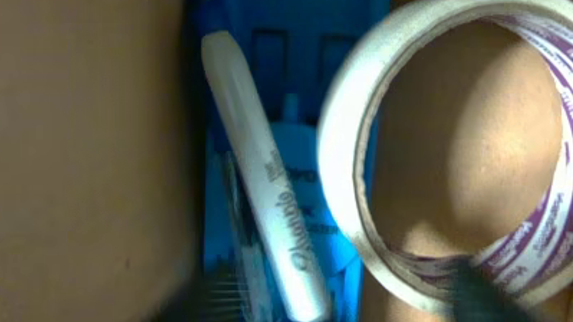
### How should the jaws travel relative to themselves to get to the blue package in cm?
Left: 1.4 centimetres; up: 4.1 centimetres; forward: 7.3 centimetres.

